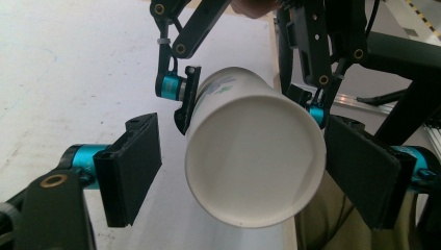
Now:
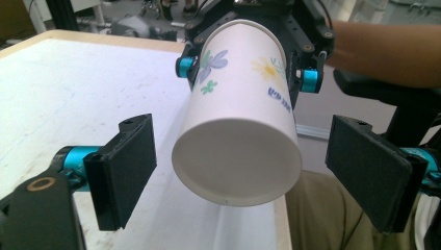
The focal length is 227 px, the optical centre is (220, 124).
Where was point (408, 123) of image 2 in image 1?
[422, 100]
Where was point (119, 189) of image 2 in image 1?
on the gripper
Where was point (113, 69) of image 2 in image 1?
[101, 26]
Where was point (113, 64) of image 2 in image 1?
[100, 19]
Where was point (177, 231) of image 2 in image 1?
[180, 222]
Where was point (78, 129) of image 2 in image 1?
[66, 102]
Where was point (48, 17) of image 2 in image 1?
out of view
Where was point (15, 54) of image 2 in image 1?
out of view
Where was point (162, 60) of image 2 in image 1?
hidden
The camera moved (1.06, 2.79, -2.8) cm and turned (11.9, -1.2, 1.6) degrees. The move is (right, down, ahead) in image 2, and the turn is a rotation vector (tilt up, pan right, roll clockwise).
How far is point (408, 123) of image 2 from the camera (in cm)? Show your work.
Same point in image 1: (422, 100)
Lens distortion: small
With the camera's turn undone = (422, 100) rotated by (-11.9, 1.2, -1.6) degrees = (430, 141)
Parallax in x = 430 - 408 = 22 px
Pixels from centre = 430 - 220 = 210 px
Depth = (focal length × move right - pixels from centre × move ahead) / parallax = (227 × 1.06 - 210 × (-2.8)) / 22 = (240.62 - (-588)) / 22 = 828.62 / 22 = 37.7 cm
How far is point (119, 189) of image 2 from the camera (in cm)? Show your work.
Same point in image 1: it moves with the camera, so can't triangulate
Depth ≈ 7.3 cm
